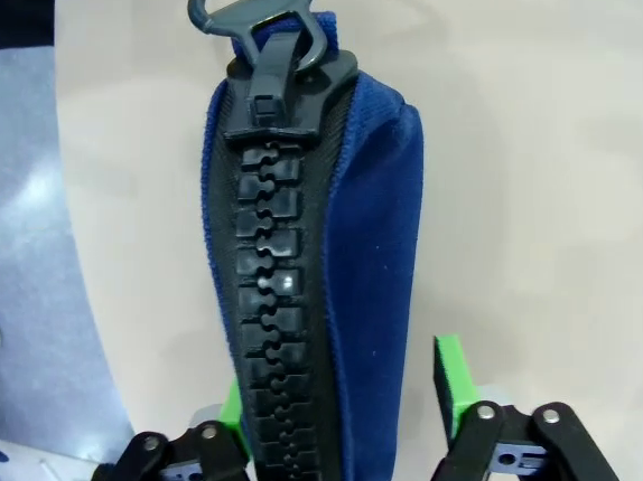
Q1. does the zipper at pixel column 269, row 265 sit closer to the lens than pixel column 425, row 284 does
A. No
B. Yes
A1. B

Q2. Find which of pixel column 234, row 180 and pixel column 388, row 83 lies farther from the camera.
A. pixel column 234, row 180
B. pixel column 388, row 83
A2. B

Q3. What is the depth value of pixel column 131, row 318?
A. 15.9 in
B. 7.5 in
A3. B

Q4. How long would a straight line from the zipper at pixel column 269, row 265 to pixel column 421, row 328 be?
A. 1.7 in
B. 8.2 in
C. 2.9 in
D. 4.9 in
A4. D

Q5. What's the depth to pixel column 421, row 328?
A. 3.4 in
B. 15.7 in
C. 7.3 in
A5. C

